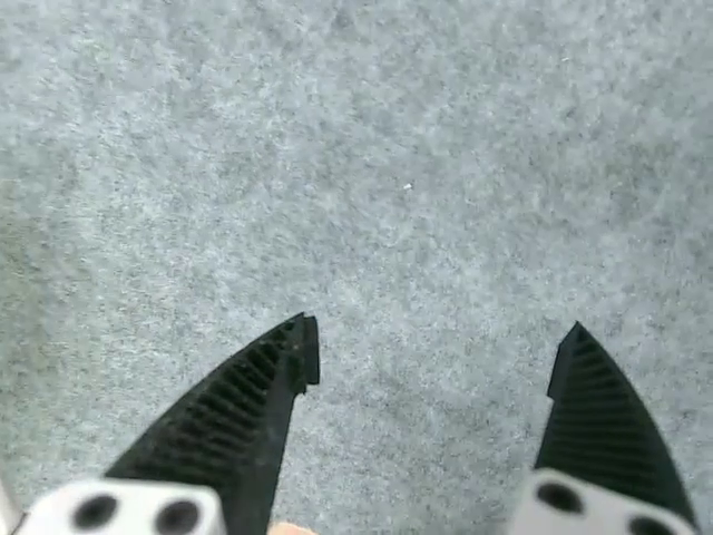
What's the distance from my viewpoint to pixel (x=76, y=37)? 18.8 cm.
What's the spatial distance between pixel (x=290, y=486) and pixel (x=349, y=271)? 12.4 cm.
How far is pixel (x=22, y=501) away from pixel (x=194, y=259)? 17.5 cm.
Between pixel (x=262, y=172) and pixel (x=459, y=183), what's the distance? 8.0 cm.
